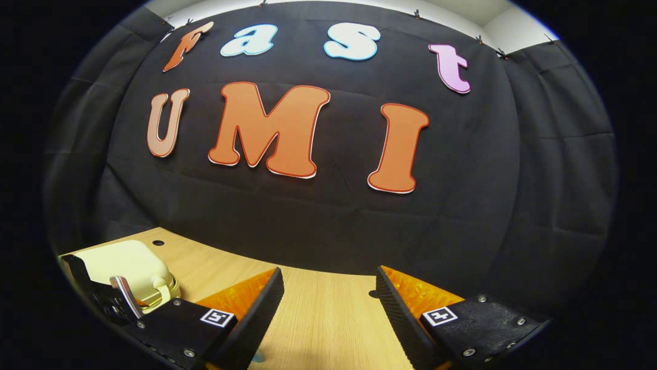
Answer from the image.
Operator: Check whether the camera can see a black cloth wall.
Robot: yes
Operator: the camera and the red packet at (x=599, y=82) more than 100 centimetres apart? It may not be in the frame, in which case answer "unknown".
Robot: unknown
